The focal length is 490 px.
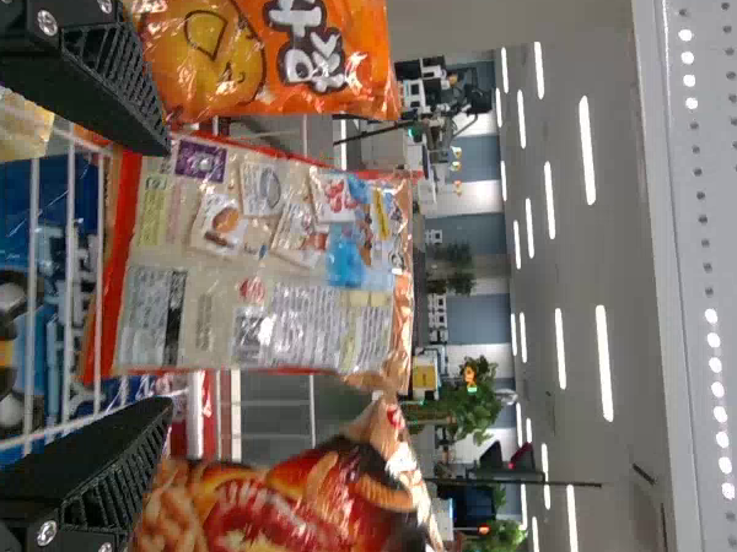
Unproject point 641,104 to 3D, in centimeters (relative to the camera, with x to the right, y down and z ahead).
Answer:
(19.0, -12.0, 33.6)

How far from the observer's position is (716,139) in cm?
32.8

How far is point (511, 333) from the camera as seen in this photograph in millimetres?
8311

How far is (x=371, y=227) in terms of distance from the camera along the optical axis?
0.34 metres

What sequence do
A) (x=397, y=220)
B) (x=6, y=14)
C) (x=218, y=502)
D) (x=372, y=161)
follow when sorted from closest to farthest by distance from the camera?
(x=6, y=14), (x=218, y=502), (x=397, y=220), (x=372, y=161)

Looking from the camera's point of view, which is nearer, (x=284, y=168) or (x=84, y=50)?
(x=84, y=50)

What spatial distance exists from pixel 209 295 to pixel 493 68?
8.54 m

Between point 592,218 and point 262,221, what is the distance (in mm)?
5427

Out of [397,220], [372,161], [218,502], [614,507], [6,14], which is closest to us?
[6,14]

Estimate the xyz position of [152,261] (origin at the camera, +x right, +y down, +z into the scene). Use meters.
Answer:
(-0.132, -0.009, 0.294)

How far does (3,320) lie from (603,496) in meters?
6.19

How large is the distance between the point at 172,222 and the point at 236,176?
5.2cm

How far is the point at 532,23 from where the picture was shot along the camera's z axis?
5.627 ft

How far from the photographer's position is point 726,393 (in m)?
0.32

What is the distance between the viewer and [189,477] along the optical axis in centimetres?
30.0

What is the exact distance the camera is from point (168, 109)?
30.3 centimetres

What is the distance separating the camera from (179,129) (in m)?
0.31

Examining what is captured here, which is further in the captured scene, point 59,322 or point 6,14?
point 59,322

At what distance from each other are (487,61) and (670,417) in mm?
8508

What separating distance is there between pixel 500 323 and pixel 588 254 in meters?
3.25

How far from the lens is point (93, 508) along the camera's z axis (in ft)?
0.35

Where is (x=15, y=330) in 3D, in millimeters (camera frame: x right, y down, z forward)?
(-243, 38, 328)

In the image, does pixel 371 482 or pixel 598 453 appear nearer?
pixel 371 482
